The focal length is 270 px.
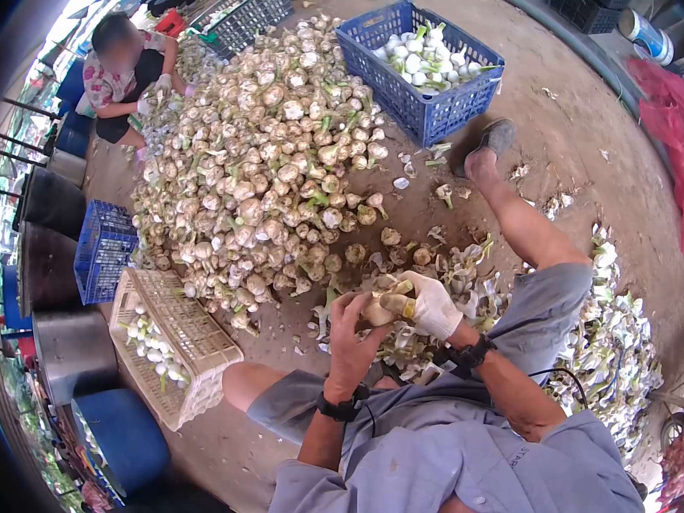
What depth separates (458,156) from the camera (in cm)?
70.1

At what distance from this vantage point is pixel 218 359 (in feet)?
2.441

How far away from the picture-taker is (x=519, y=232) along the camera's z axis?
46.2cm

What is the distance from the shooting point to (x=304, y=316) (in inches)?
31.63

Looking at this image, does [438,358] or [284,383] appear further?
[284,383]

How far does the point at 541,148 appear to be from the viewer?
641mm

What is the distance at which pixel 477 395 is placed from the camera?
417mm

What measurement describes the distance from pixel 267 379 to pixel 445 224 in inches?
24.08

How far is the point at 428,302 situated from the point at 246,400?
0.411m

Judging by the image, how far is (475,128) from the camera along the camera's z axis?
27.38 inches

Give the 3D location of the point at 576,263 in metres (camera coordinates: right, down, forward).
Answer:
(0.409, 0.009, 0.329)

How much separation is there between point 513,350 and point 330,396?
336 millimetres

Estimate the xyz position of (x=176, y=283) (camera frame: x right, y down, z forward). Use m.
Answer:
(-0.677, 0.104, 0.917)

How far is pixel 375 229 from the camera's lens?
0.764 m

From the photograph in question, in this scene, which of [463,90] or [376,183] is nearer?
[463,90]

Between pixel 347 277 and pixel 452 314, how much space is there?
0.448 m

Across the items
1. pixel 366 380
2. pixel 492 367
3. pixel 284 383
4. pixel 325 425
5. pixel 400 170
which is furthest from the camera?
pixel 400 170

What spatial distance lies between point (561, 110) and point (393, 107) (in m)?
0.680

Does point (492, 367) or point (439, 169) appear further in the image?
point (439, 169)

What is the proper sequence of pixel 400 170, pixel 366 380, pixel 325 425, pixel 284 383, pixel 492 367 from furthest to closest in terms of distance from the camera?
pixel 400 170 → pixel 366 380 → pixel 284 383 → pixel 325 425 → pixel 492 367

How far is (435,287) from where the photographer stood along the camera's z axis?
370mm

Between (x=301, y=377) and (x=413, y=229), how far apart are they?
1.632 ft

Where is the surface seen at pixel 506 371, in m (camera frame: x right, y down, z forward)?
(0.235, 0.168, 0.303)
